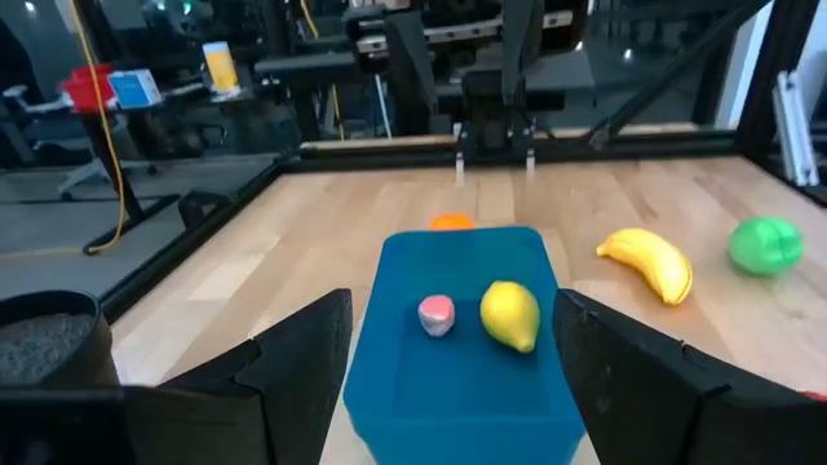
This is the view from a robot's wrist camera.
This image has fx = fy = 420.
Comparing how far the container at (x=458, y=401) and the pink toy at (x=437, y=305) are from the camera, the farther is the pink toy.
Straight-line distance, the container at (x=458, y=401) to the pink toy at (x=437, y=305): 7.6 centimeters.
The breadth of the pink toy at (x=437, y=305) is about 2.8 centimeters.
